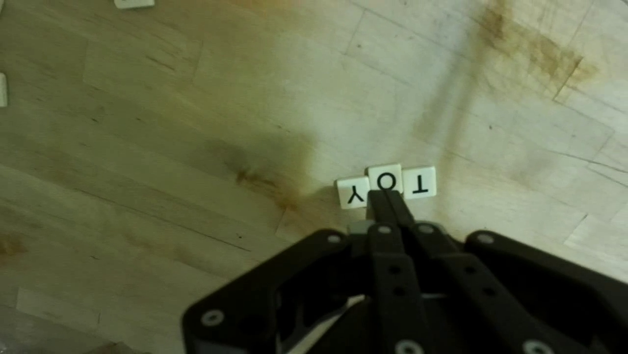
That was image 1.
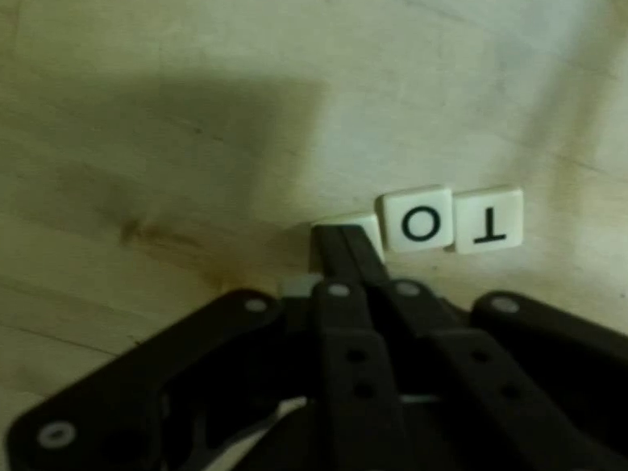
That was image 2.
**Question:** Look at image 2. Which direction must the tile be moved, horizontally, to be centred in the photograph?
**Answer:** Left

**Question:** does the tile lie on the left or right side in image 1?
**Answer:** Right

